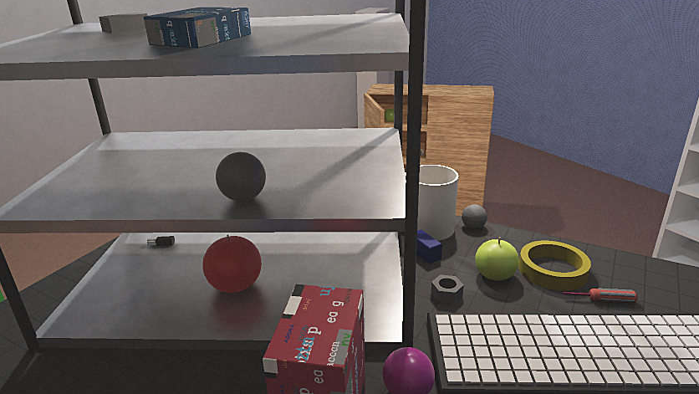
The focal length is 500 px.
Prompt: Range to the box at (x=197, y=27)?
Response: Approx. 19.7in

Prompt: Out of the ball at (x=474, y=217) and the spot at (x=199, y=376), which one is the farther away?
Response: The ball at (x=474, y=217)

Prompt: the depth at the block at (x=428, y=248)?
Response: Approx. 30.2in

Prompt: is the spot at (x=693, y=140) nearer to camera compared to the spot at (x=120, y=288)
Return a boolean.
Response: False

